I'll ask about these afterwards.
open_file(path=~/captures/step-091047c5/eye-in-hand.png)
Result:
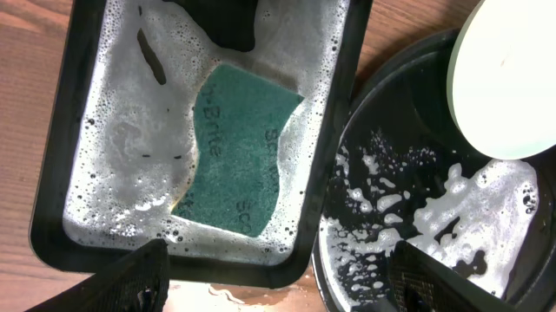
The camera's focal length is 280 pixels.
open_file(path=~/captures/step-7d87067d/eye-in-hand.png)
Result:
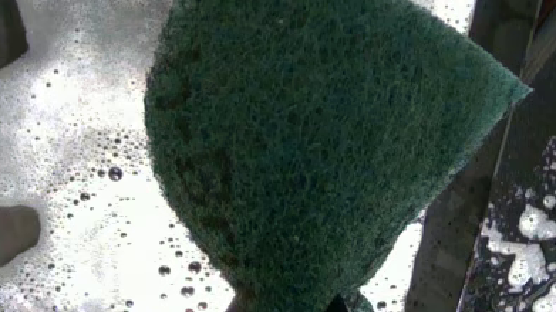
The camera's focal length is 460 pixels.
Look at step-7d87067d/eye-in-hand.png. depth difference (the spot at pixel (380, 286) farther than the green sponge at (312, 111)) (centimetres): 11.1
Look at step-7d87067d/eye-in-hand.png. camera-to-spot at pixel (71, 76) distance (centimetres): 15.7
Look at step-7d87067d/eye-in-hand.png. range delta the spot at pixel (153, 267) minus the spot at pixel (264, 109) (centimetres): 10.2
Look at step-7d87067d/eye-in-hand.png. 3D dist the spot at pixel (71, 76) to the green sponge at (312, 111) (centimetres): 11.5
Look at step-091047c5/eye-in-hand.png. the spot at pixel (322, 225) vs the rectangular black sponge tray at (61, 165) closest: rectangular black sponge tray at (61, 165)
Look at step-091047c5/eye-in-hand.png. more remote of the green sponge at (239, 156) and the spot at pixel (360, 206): spot at pixel (360, 206)
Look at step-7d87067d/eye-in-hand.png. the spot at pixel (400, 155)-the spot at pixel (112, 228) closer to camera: spot at pixel (400, 155)
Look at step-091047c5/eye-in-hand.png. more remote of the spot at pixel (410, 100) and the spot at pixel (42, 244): spot at pixel (410, 100)
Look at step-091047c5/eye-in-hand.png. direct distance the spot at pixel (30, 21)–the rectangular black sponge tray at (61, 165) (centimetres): 10.0
